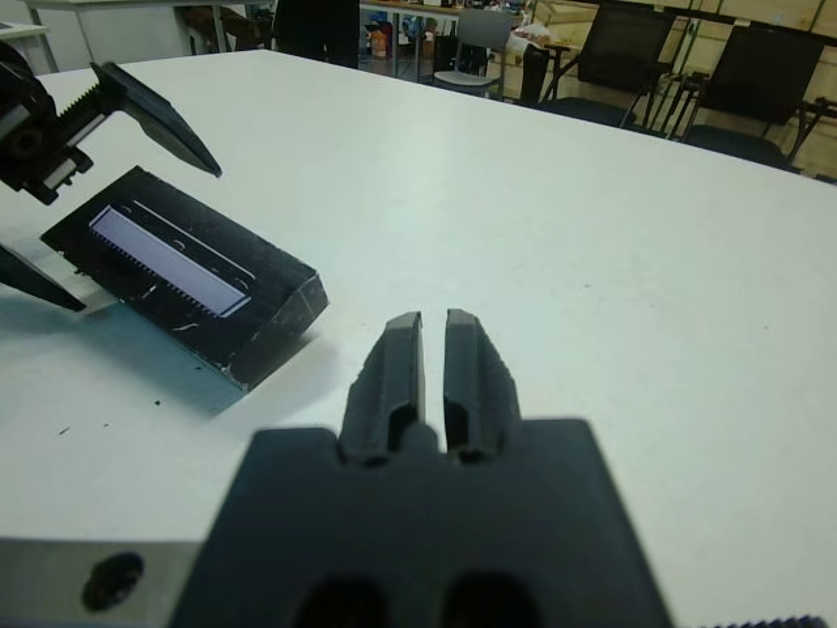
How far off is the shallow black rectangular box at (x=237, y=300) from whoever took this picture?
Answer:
about 15.2 centimetres
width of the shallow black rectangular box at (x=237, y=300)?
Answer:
about 5.3 centimetres
